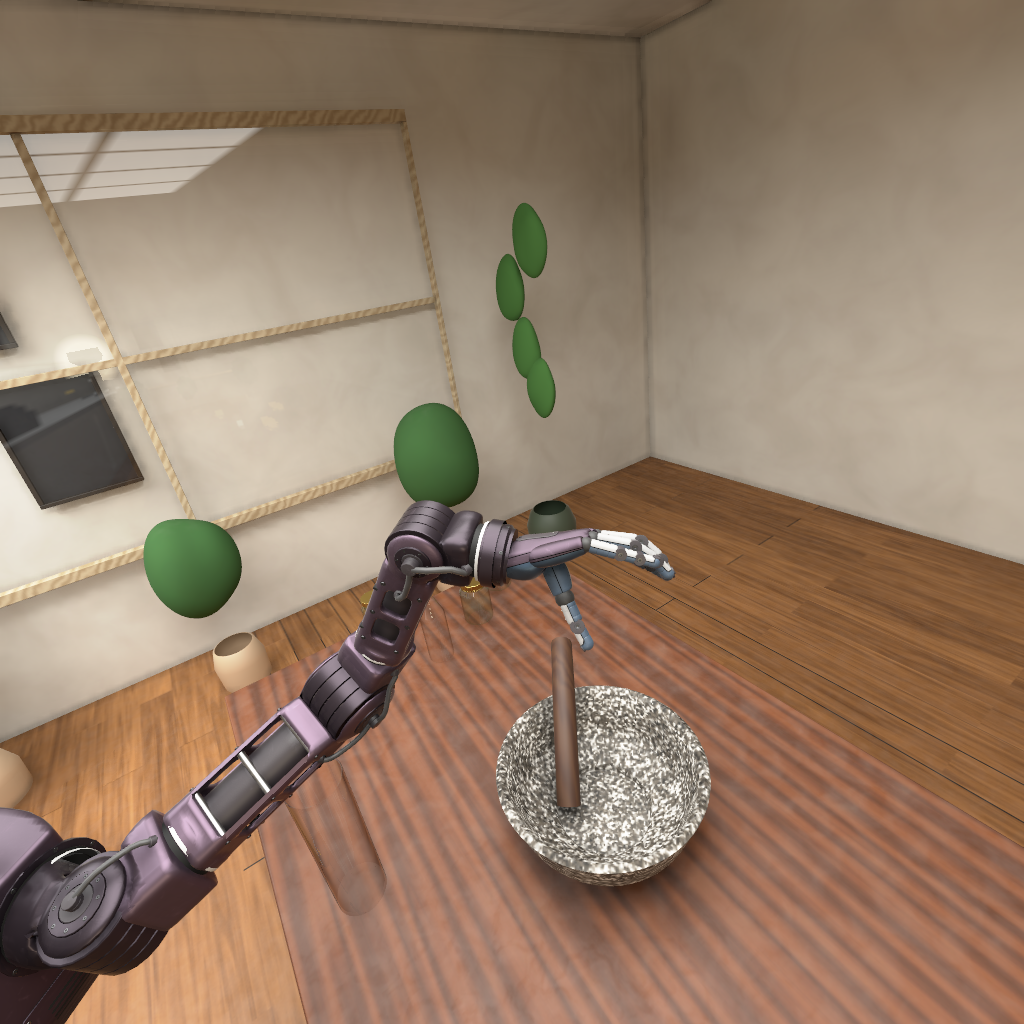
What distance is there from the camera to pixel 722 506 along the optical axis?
349.6 centimetres

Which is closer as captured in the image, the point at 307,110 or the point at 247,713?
the point at 247,713

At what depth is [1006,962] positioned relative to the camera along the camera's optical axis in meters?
0.716

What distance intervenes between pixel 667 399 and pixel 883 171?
1808 mm

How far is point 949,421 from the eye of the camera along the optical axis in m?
2.619

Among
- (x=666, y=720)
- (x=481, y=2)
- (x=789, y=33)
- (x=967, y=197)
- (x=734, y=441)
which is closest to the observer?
(x=666, y=720)

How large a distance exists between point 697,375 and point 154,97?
3233mm

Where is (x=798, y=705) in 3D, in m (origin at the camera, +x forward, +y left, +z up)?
(2.042, -1.094, -0.739)

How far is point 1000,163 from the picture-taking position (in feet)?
7.095

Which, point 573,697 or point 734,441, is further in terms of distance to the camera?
point 734,441

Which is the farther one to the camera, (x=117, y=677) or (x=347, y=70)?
(x=117, y=677)

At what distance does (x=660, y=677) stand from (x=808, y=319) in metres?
2.630

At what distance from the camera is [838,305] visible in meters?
2.841

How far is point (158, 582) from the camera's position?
217.2cm

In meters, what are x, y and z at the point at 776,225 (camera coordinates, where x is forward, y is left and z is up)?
(2.954, -1.461, 1.583)

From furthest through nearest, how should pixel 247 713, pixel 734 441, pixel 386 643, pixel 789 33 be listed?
pixel 734 441 > pixel 789 33 > pixel 247 713 > pixel 386 643

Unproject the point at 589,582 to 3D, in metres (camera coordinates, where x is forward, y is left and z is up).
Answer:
(2.947, -0.427, -0.388)

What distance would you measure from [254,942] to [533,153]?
12.251 ft

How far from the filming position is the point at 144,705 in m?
2.558

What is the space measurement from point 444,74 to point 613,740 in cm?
313.4

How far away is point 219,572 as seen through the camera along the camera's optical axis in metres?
2.277

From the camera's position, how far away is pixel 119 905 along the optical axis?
1.720 ft

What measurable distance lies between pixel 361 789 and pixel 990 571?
3.008m
